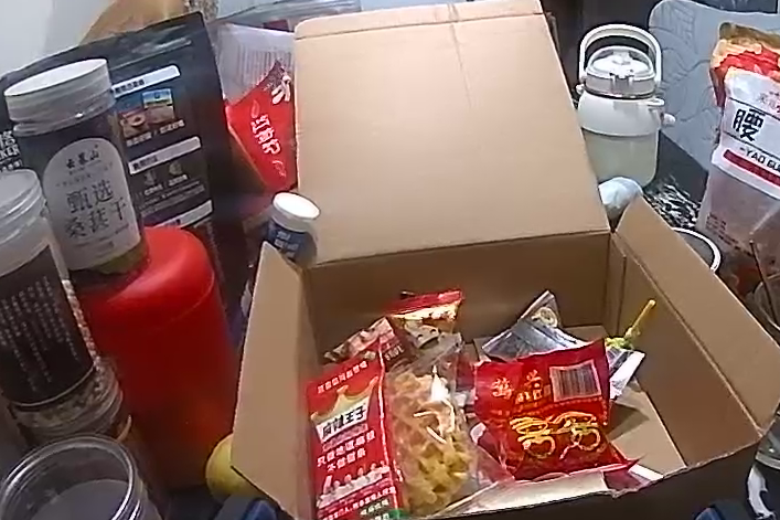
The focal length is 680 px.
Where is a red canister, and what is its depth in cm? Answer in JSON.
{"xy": [156, 327], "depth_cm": 34.8}
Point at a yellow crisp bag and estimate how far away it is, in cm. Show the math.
Position in the image: (431, 432)
Edge pixels: (394, 446), (469, 435)
Size in pixels = √((469 − 394)² + (446 − 435)²) = 76 px
Physical size ≈ 4.0 cm
Distance = focal length × physical size ÷ size in pixels = 680 × 4.0 ÷ 76 = 35.8 cm
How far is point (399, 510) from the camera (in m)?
0.322
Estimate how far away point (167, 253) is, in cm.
36.7
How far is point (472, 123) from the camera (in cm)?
52.9
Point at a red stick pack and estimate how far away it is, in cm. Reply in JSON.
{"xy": [354, 448], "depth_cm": 35.3}
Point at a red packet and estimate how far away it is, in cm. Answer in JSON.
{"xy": [553, 410], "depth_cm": 41.8}
